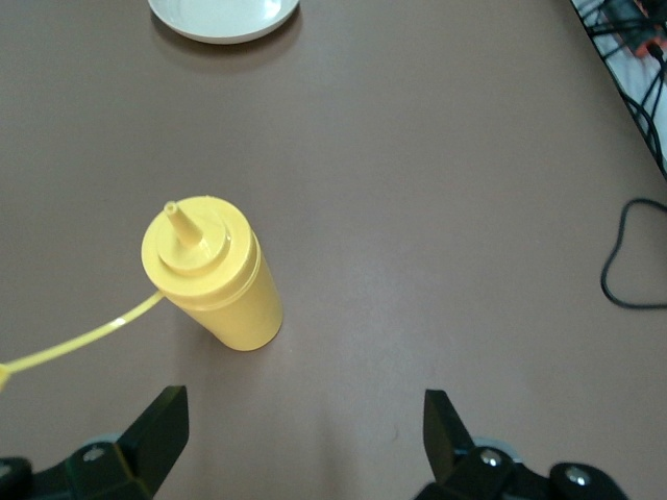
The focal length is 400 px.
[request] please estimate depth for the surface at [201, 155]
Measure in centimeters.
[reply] about 44.1 cm
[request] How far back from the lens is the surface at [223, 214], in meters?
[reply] about 0.227 m
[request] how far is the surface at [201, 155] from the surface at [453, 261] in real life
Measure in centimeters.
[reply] about 29.1 cm
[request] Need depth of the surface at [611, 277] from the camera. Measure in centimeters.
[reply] about 39.6 cm
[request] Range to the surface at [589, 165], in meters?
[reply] about 0.450 m
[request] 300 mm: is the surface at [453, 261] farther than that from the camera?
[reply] yes
